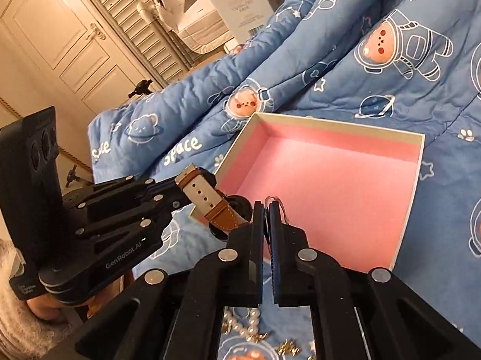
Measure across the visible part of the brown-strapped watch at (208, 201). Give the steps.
Physical span ~ 1.8 cm
Endpoints: (198, 211), (219, 192)
Apparent span = sqrt((219 - 198)**2 + (211 - 192)**2) = 28 px
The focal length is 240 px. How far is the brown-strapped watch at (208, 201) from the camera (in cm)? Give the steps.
Depth = focal length * physical span / apparent span = 240 * 1.8 / 28 = 15.4 cm
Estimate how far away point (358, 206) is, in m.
0.217
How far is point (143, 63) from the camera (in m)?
1.295
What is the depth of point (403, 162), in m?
0.220
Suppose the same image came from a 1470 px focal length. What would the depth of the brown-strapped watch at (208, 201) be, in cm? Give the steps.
Depth = focal length * physical span / apparent span = 1470 * 1.8 / 28 = 94.5 cm
